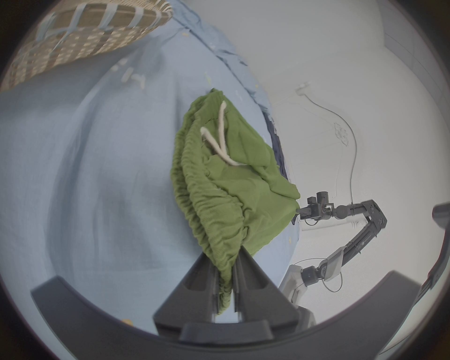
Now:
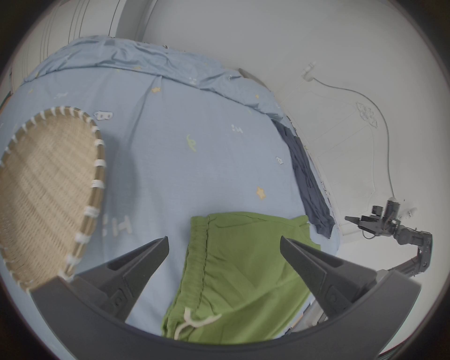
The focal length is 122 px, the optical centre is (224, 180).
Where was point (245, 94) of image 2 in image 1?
[248, 79]
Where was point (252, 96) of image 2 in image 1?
[252, 83]
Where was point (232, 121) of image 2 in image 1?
[236, 89]
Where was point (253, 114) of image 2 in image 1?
[249, 97]
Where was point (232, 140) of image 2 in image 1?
[235, 99]
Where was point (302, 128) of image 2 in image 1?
[282, 131]
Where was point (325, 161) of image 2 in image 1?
[296, 162]
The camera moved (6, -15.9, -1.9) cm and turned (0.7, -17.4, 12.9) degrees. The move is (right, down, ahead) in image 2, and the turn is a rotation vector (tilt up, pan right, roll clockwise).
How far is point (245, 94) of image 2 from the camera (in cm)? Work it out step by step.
Same point in image 1: (248, 79)
Lens distortion: too large to triangulate
Depth: about 54.9 cm
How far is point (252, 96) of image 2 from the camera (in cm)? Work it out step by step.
Same point in image 1: (252, 83)
Lens distortion: too large to triangulate
Depth: about 57.1 cm
